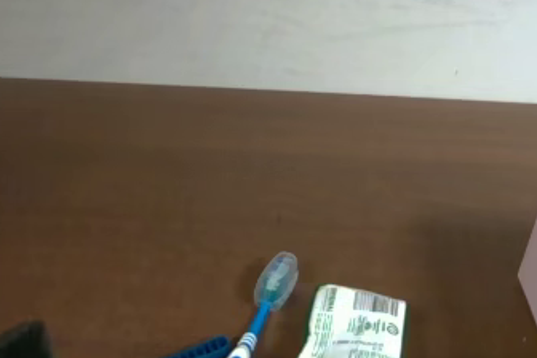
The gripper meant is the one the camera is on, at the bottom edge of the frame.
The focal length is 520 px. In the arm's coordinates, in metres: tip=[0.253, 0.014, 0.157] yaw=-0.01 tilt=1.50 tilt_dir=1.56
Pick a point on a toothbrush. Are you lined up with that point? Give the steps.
Toothbrush: pixel (278, 278)
Spot straight below the gripper: below the image
Offset right in the image ≈ -0.013 m
Offset up in the image ≈ 0.176 m
Image right, in the arm's axes = (cos(yaw), sin(yaw)) = (cos(-0.01), sin(-0.01)) = (1.000, -0.010)
Image up, in the arm's axes = (-sin(yaw), cos(yaw)) = (0.010, 1.000)
Move = offset right × image right + offset up × image up = -0.013 × (1.000, -0.010) + 0.176 × (0.010, 1.000) = (-0.011, 0.176) m
Goal = tip + move = (0.253, 0.014) + (-0.011, 0.176) = (0.242, 0.190) m
Distance to move = √((-0.011)² + 0.176²) = 0.176 m
Lined up (within 0.02 m)? 0.176 ≥ 0.02, so no
